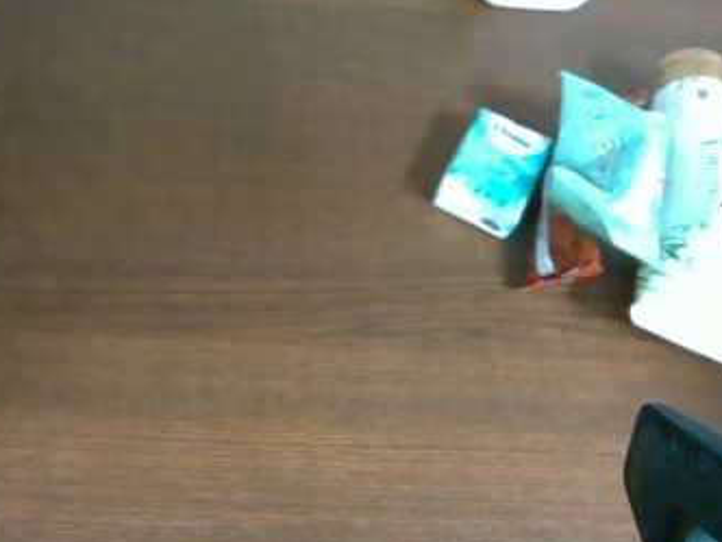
### Viewed from the camera, which direction does the teal packet near (488, 183) move if it trades places with the tube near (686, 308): right or left?
right

### Numbering the items starting from the image's left edge, which gets number 1, the tube or the teal packet near (488, 183)?
the teal packet

### Sweeping your gaze up the frame from its lower edge, which would you notice first, the teal packet near (488, 183) or the tube?
the tube

